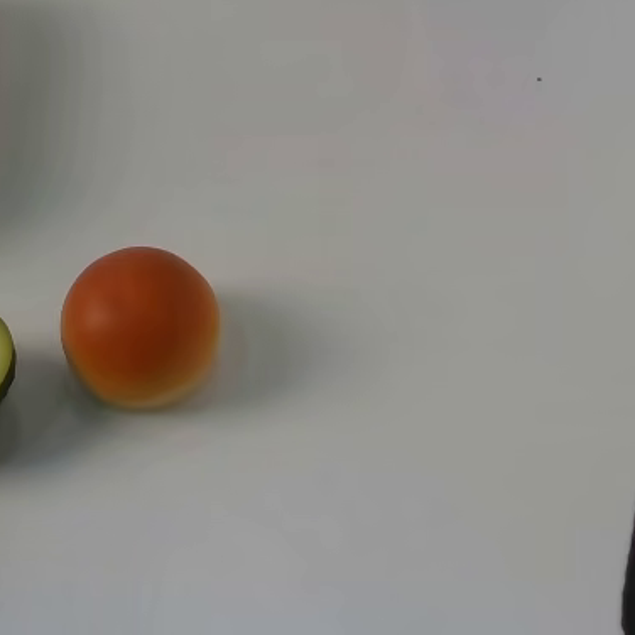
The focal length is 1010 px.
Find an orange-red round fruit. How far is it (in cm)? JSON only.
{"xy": [141, 309], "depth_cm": 39.6}
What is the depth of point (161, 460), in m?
0.409
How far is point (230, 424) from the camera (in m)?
0.419
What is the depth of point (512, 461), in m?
0.406
